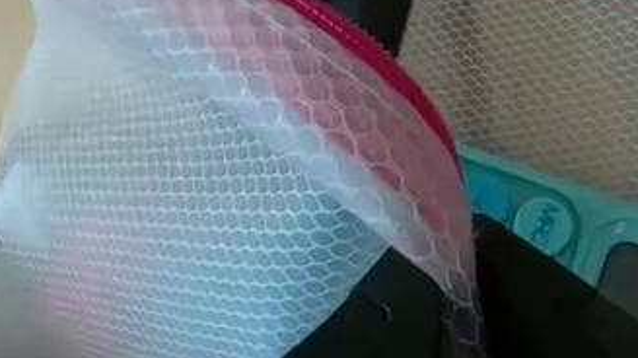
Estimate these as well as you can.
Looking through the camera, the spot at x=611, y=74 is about 19.3 cm away.
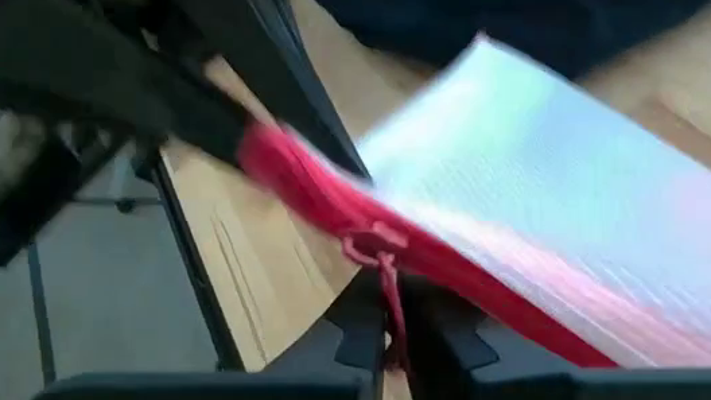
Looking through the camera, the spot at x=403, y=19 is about 35.6 cm away.
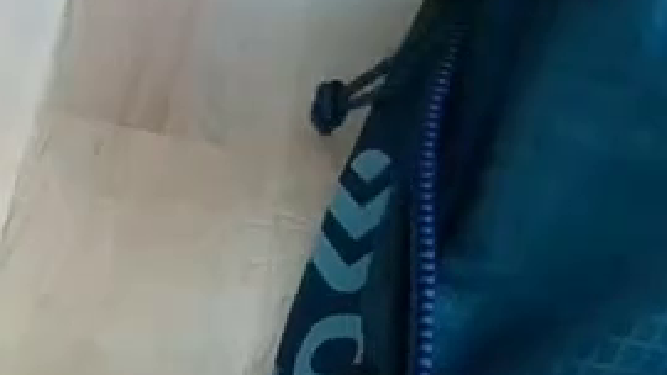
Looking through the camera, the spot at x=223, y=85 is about 18.4 cm away.
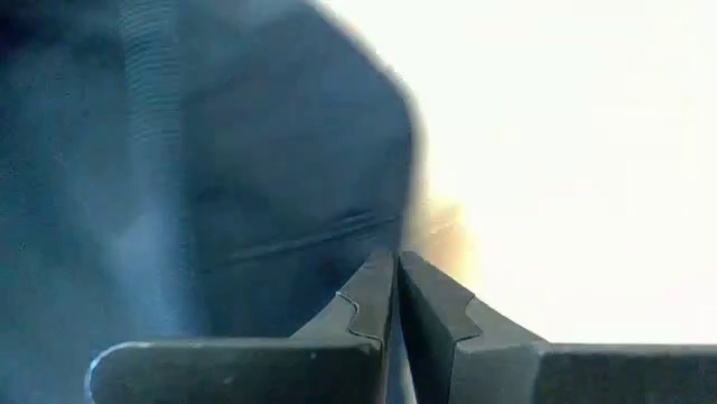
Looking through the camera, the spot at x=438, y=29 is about 15.3 cm away.
